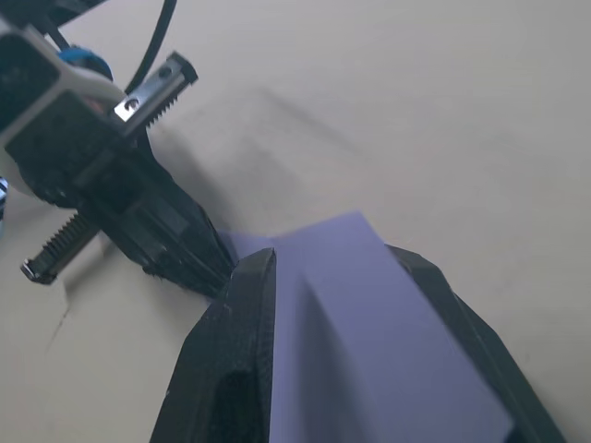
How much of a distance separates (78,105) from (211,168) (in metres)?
0.090

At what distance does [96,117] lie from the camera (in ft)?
0.430

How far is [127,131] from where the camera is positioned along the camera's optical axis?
0.454ft

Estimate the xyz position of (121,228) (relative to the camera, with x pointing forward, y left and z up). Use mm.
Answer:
(137, 67, -4)

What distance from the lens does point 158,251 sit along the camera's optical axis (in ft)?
0.441

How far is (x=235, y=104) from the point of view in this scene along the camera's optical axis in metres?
0.246

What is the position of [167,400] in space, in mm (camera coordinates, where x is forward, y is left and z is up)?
(59, 21, -30)

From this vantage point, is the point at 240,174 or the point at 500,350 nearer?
the point at 500,350

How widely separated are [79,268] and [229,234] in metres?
0.090

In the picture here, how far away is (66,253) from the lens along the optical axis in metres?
0.158

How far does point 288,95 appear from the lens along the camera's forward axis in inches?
9.26

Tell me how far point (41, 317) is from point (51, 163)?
9.9 cm

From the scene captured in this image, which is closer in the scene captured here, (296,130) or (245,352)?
(245,352)

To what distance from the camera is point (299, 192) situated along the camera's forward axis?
0.591 feet

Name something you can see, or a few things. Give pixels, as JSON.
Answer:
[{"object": "sheet", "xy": [368, 304]}]

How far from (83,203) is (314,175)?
0.340ft

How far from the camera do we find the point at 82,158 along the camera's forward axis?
0.131 m
